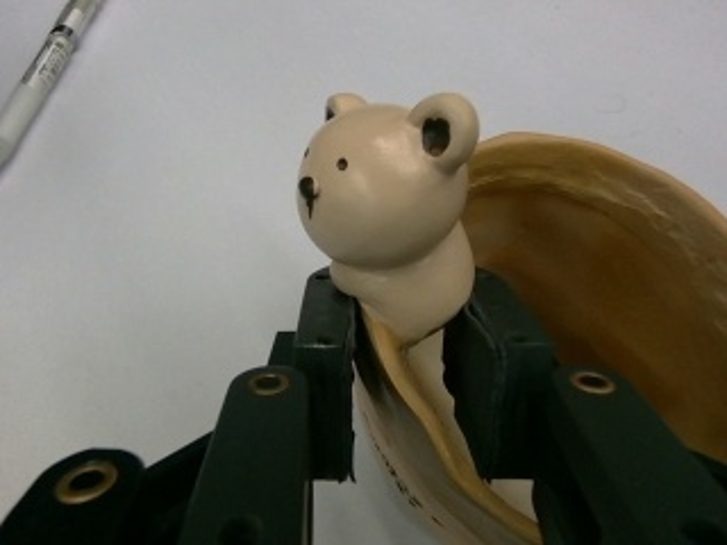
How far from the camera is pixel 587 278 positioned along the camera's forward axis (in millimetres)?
98

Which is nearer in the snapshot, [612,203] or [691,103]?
[612,203]

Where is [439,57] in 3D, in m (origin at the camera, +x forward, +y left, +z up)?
(0.227, -0.035, 0.099)

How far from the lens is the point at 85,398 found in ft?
0.524

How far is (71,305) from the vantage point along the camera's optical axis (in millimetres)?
177

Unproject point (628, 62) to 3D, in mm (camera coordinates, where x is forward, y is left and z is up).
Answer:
(217, -116, 92)

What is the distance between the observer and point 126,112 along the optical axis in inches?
8.86

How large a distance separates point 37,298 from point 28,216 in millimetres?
42

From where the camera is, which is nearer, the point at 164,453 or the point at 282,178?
the point at 164,453

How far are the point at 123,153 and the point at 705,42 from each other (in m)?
0.260

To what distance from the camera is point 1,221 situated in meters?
0.199

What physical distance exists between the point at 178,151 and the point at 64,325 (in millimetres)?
85

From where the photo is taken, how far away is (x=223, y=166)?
0.670 feet

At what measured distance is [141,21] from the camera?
25.8 cm

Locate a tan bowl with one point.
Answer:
(659, 307)

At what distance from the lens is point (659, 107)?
0.202 m

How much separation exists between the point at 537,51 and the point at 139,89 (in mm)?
186

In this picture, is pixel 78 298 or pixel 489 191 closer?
pixel 489 191
